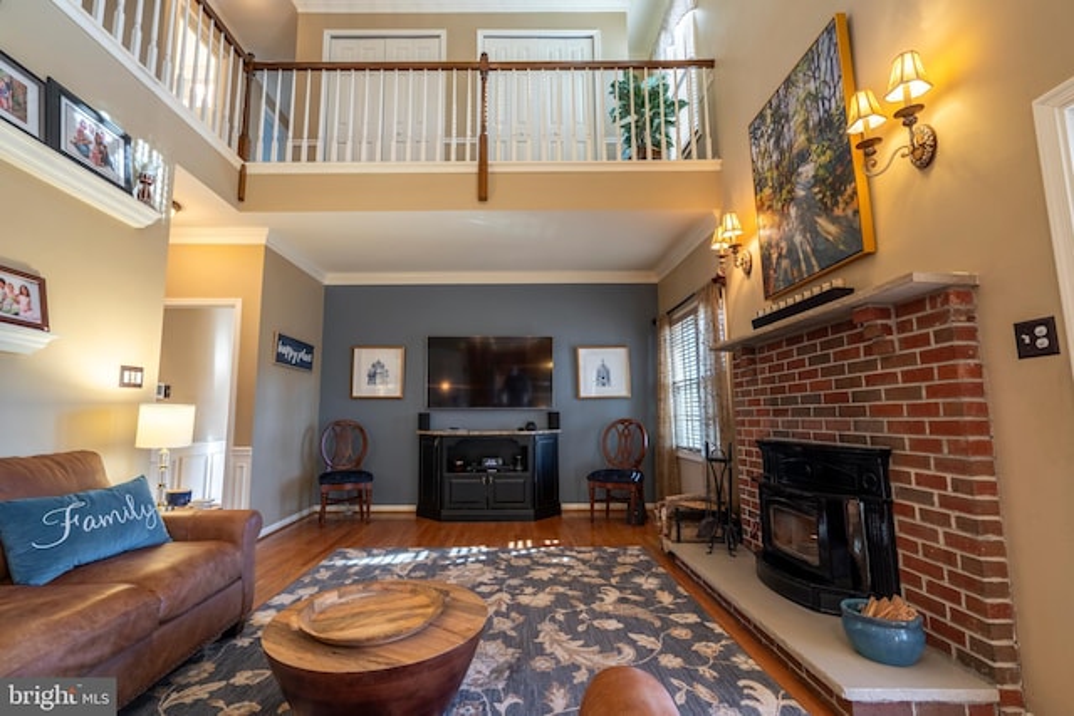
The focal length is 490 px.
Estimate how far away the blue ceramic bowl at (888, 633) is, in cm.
177.8
